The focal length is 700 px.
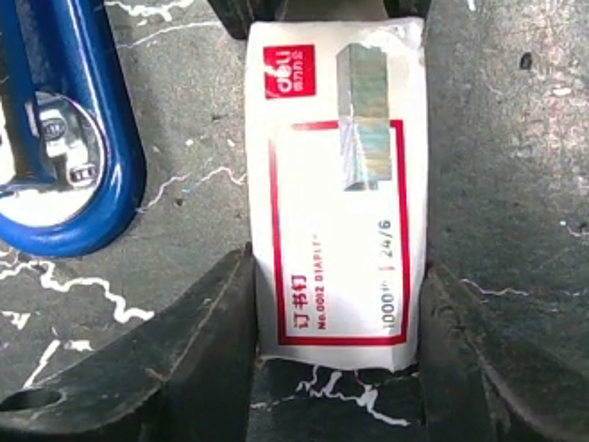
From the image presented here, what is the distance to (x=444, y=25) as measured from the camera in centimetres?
14.8

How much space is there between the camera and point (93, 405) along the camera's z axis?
7.6 centimetres

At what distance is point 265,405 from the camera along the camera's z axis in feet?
0.519

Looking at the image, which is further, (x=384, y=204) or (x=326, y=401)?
(x=326, y=401)

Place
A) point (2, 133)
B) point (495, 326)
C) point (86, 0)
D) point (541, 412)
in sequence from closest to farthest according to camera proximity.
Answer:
point (541, 412) < point (495, 326) < point (2, 133) < point (86, 0)

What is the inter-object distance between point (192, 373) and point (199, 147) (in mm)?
78

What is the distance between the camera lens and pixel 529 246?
5.85 inches

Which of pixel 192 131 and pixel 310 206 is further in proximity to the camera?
pixel 192 131

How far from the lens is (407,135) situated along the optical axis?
0.133m

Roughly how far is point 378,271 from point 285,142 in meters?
0.030

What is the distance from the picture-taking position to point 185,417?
0.268 ft

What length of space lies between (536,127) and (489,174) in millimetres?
14

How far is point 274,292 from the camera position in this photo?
13.7cm

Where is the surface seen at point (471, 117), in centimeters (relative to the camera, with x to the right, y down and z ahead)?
(3.8, -2.2, 14.9)

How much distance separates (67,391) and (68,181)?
0.078 m

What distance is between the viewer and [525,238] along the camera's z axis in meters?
0.149

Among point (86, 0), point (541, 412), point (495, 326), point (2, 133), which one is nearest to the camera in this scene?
point (541, 412)

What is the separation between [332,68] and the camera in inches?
5.27

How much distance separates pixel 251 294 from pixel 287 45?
48mm

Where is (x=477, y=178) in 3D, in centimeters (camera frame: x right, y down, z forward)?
(4.0, -0.9, 14.9)

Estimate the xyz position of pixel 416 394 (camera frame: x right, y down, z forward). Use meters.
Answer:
(0.027, 0.038, 0.154)

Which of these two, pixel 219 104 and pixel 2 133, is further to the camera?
pixel 219 104
